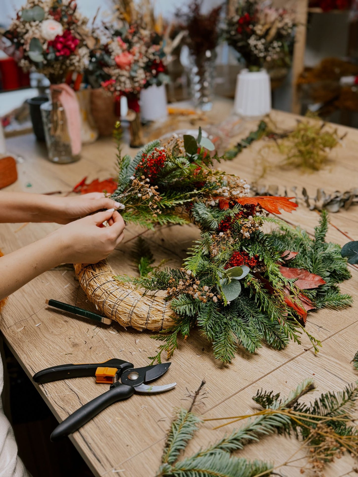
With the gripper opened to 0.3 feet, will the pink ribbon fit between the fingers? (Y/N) Y.
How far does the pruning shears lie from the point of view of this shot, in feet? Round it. 3 feet.
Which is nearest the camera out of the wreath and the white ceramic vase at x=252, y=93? The wreath.
